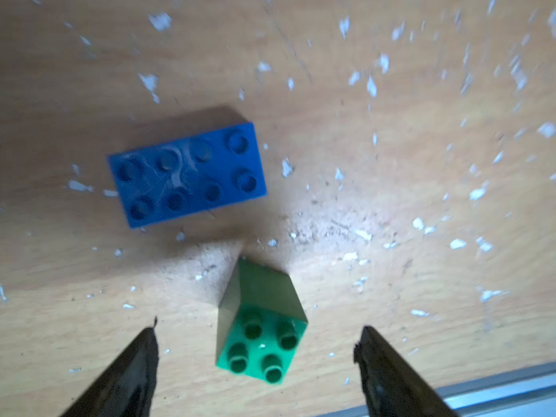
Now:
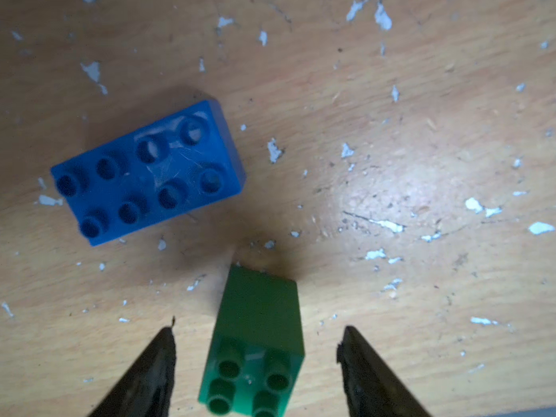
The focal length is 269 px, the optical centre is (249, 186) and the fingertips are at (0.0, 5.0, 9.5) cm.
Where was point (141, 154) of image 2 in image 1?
[194, 154]
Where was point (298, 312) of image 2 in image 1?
[297, 296]
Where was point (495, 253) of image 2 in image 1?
[429, 261]
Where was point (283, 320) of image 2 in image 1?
[289, 298]
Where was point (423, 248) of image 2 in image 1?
[384, 254]
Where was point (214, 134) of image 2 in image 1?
[254, 147]
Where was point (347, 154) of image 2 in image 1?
[338, 177]
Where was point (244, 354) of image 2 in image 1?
[263, 319]
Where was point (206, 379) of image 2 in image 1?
[227, 343]
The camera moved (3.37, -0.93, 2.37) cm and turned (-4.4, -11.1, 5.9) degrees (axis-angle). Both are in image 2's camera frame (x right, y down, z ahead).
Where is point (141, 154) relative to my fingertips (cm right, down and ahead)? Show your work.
In image 1: (194, 154)
Lens distortion: small
Corrected for the turn = (194, 154) rotated by (4.4, 11.1, -5.9) degrees = (242, 137)
Parallax in x = 242 − 141 = 101 px
Pixels from centre = 242 − 249 = -7 px
Depth = (focal length × move right − pixels from centre × move ahead) / parallax = (269 × 3.37 − (-7) × 2.37) / 101 = (906.53 − (-16.59)) / 101 = 923.12 / 101 = 9.1 cm
Right of the camera = (x − centre x) × depth / focal length = (141 − 249) × 9.1 / 269 = -3.7 cm
Down from the camera = (y − centre y) × depth / focal length = (154 − 186) × 9.1 / 269 = -1.1 cm
Offset = (right, down, depth) − fingertips = (-3.7, -1.1, 9.1) − (0.0, 5.0, 9.5) = (-3.7, -6.1, -0.4) cm
Would the fingertips close on that exact spot? no
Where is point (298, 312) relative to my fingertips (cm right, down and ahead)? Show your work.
In image 1: (297, 296)
Lens distortion: small
Corrected for the turn = (297, 296) rotated by (4.4, 11.1, -5.9) degrees = (362, 270)
Parallax in x = 362 − 298 = 64 px
Pixels from centre = 362 − 249 = 113 px
Depth = (focal length × move right − pixels from centre × move ahead) / parallax = (269 × 3.37 − 113 × 2.37) / 64 = (906.53 − 267.81) / 64 = 638.72 / 64 = 10.0 cm
Right of the camera ≈ 1.8 cm
Down from the camera ≈ 4.4 cm
Offset = (right, down, depth) − fingertips = (1.8, 4.4, 10.0) − (0.0, 5.0, 9.5) = (1.8, -0.6, 0.5) cm
Would the fingertips close on that exact spot? maybe
